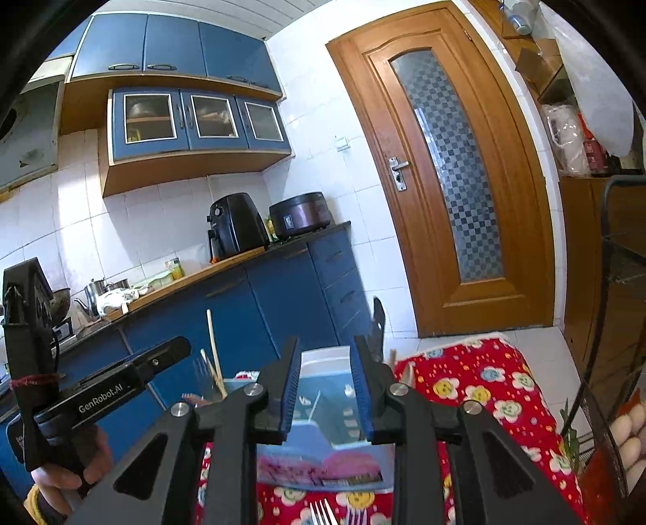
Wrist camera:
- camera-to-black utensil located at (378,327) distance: 19.8 cm.
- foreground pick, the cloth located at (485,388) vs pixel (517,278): The cloth located at (485,388).
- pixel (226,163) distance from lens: 119.1 cm.
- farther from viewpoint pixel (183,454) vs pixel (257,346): Pixel (257,346).
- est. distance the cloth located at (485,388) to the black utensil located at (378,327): 22.0 cm.
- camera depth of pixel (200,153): 91.1 cm.
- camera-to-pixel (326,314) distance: 118.9 cm.
